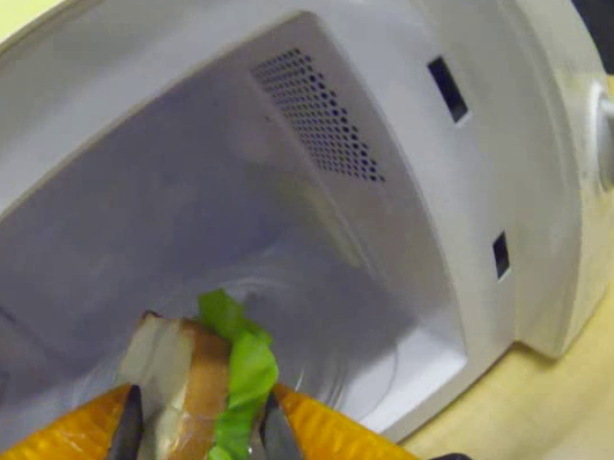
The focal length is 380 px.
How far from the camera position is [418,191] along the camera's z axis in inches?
4.41

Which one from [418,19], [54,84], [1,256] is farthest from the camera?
[1,256]

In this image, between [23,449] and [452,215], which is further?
[452,215]

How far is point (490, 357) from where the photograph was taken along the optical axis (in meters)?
0.189

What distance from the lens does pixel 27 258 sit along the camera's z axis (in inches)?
11.14

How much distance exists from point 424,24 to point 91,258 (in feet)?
1.146

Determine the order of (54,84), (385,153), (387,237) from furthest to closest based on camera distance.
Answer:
(387,237) > (385,153) > (54,84)

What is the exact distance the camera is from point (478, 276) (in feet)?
0.468

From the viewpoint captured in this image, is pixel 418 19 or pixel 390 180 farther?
pixel 390 180

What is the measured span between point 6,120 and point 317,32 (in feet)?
0.252

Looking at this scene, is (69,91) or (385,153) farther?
(385,153)

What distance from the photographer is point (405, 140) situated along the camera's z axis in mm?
101

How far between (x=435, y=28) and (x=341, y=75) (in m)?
0.036

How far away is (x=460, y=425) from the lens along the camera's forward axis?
18.3 centimetres

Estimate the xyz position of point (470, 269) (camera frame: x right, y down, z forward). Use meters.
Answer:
(0.067, 0.017, 0.138)

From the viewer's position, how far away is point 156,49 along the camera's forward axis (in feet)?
0.200

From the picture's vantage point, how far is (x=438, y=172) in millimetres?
110

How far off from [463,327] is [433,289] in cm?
2.8

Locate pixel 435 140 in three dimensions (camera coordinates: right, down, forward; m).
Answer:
(0.040, -0.030, 0.104)

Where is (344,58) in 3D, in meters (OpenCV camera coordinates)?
(0.013, -0.049, 0.086)

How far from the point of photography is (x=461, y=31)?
90mm

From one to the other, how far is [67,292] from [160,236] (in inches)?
4.66

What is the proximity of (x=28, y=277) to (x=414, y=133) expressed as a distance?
1.196 ft
